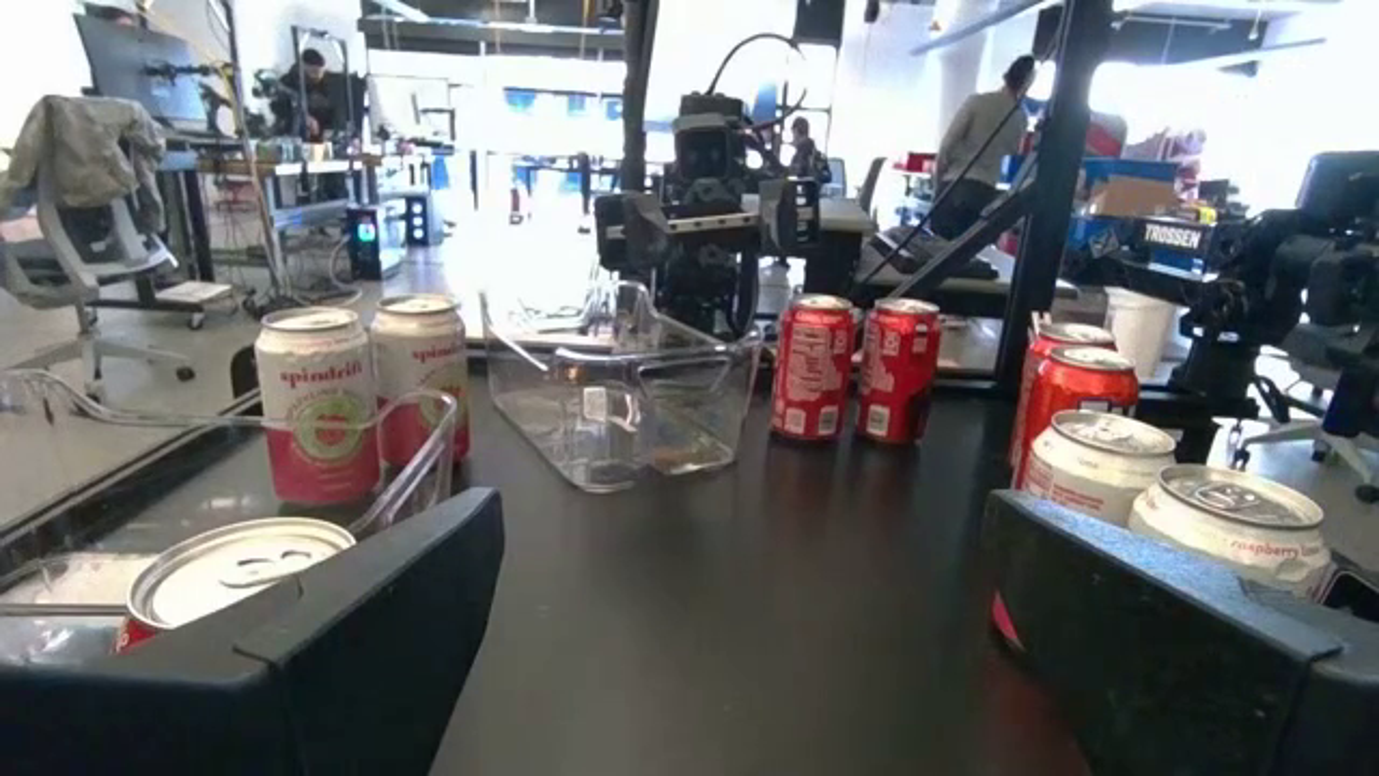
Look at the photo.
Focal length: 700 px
If a tracker's offset is estimated x minus true x (rightward positive), and it put the estimate on the soda can at x=212, y=570 when the truth was the red Coca-Cola can at x=811, y=363, is the offset positive or negative? Answer: negative
If this scene were split into depth-ordered layers for compositing, would the layer for the soda can at x=212, y=570 sit below the layer for the red Coca-Cola can at x=811, y=363? Answer: no
A shout from the camera bounces off each object. Which of the red Coca-Cola can at x=811, y=363 or the soda can at x=212, y=570 sends its echo back quicker? Answer: the soda can
If something is placed just right of the soda can at x=212, y=570 in the picture, is it on the side of the soda can at x=212, y=570 that faces the red Coca-Cola can at x=811, y=363? Answer: yes
